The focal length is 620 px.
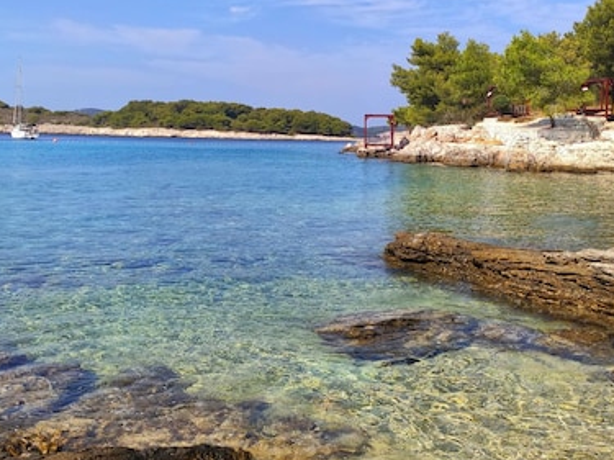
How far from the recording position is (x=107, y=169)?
177 feet

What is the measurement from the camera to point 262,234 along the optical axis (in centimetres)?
1967

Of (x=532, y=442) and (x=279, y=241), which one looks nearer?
(x=532, y=442)

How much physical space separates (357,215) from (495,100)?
2188 inches

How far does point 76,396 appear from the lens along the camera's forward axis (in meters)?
7.74

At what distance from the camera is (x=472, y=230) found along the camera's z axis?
60.7 feet

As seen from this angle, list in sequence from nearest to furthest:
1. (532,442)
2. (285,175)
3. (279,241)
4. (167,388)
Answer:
1. (532,442)
2. (167,388)
3. (279,241)
4. (285,175)

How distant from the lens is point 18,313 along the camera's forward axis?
11.3m

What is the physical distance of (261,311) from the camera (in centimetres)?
1141

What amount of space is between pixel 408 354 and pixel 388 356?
29 cm

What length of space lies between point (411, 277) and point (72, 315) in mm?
6865

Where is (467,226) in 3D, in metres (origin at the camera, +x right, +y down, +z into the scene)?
(5.05, -0.10, 19.20)

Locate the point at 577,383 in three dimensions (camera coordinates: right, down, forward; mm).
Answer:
(3427, 1951, 7716)

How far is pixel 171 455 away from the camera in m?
5.99

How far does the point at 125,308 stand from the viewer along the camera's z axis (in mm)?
11616

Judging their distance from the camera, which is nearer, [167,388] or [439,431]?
[439,431]

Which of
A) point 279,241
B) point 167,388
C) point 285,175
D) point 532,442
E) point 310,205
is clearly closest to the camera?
point 532,442

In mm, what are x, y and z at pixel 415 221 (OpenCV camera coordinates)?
(3701, -283, 20996)

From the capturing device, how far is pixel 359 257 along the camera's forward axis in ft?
52.3

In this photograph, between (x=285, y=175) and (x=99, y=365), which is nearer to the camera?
(x=99, y=365)

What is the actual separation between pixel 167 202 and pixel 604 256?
21.6m

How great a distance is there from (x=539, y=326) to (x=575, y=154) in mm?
36384

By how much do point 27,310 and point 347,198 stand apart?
19.7 metres
